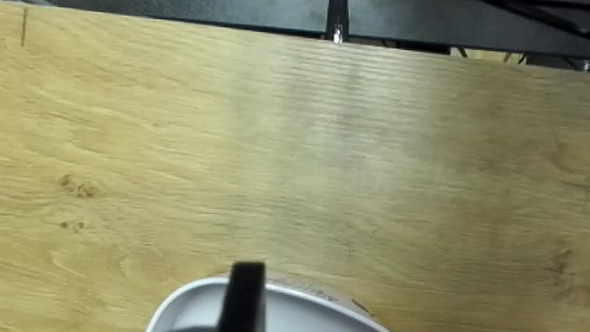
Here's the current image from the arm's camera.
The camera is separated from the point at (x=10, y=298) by 46.5 centimetres.
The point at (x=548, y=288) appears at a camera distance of 43.6 centimetres.
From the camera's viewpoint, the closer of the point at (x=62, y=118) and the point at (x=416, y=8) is the point at (x=62, y=118).
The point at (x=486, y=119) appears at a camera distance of 43.4 centimetres.
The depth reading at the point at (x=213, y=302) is 43.8 centimetres.
